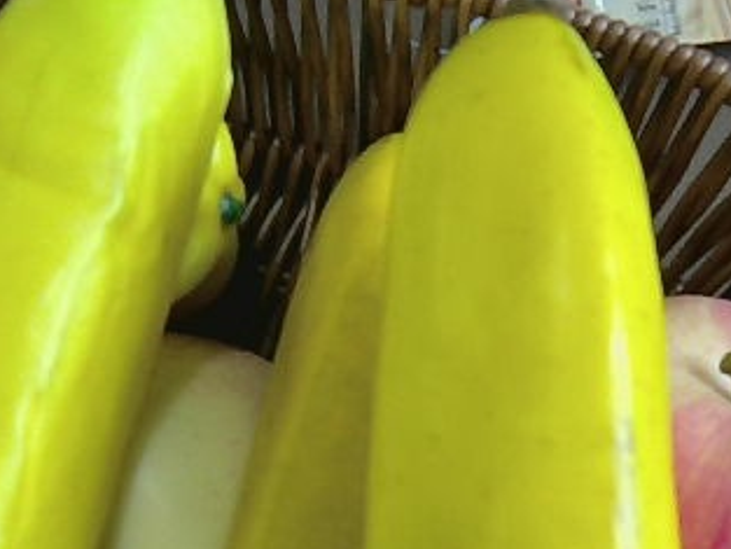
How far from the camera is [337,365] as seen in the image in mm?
163

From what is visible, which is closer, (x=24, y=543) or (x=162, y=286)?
(x=24, y=543)

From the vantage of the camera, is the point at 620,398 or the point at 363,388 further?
the point at 363,388

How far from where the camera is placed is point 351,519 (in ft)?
0.500

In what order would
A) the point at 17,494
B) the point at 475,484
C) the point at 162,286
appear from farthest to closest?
the point at 162,286 → the point at 17,494 → the point at 475,484

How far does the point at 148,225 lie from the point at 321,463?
0.140 ft

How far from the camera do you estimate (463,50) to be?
15.5 centimetres

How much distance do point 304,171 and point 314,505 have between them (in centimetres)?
11.3

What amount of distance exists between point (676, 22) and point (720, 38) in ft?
0.035

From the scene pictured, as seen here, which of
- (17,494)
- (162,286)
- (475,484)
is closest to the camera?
(475,484)

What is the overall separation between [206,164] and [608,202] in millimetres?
74

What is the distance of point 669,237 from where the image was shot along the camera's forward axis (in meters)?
0.224

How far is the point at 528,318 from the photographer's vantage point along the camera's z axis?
0.127 m

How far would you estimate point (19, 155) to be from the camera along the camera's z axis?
159mm

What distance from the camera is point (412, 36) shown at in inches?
8.84

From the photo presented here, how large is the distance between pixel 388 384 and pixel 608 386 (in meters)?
0.028

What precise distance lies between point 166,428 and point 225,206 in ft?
0.181

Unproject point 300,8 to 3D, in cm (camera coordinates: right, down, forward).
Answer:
(-1.3, -5.4, 23.0)

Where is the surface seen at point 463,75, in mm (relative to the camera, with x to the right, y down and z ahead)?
(14, -27, 150)

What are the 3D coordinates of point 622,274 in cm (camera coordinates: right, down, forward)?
(3.2, 0.0, 13.1)

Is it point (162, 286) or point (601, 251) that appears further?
point (162, 286)

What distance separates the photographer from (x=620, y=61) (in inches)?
8.06

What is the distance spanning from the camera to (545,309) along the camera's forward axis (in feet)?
0.417
